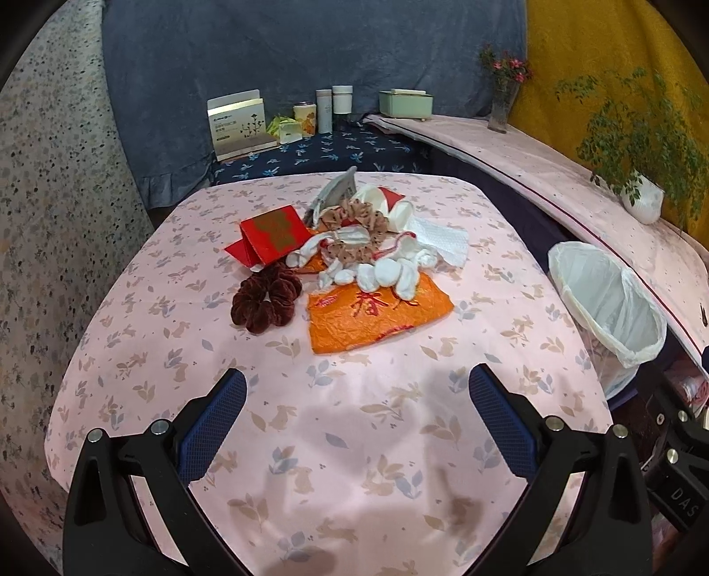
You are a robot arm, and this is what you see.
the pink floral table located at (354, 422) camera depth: 198 mm
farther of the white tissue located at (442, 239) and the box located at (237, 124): the box
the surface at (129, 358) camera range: 227 mm
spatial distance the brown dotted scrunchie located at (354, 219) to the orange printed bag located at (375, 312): 113 mm
